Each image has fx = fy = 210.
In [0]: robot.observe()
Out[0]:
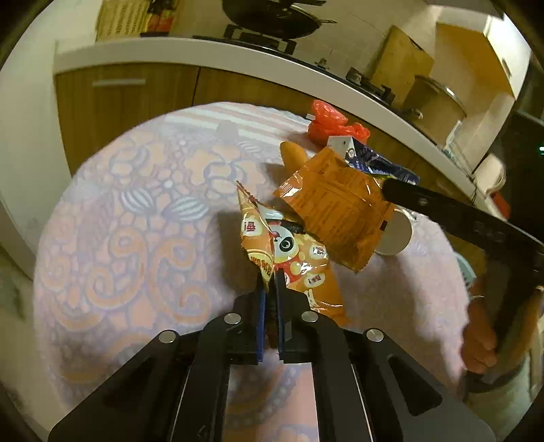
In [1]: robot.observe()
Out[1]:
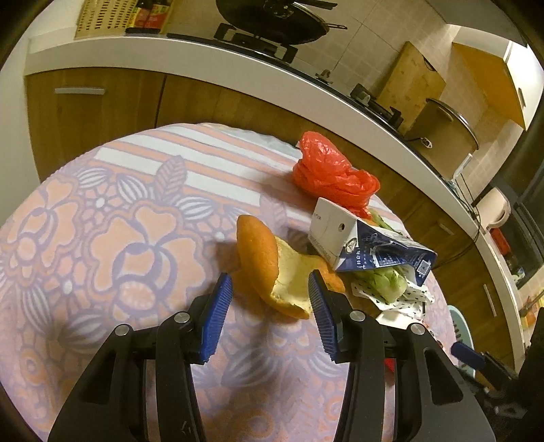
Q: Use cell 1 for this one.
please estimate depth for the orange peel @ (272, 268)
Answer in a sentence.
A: I'd estimate 0.110 metres.
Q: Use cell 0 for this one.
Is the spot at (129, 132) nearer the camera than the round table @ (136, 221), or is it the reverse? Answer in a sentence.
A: The round table @ (136, 221) is closer.
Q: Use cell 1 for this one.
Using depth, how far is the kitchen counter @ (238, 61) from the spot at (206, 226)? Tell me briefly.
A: Just about 0.220 metres.
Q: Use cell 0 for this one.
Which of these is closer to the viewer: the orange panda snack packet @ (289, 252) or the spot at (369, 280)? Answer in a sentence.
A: The orange panda snack packet @ (289, 252) is nearer the lens.
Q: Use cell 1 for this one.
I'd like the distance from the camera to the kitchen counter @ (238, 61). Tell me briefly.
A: Roughly 0.205 metres from the viewpoint.
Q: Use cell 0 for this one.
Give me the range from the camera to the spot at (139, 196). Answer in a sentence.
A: Its depth is about 0.139 metres.
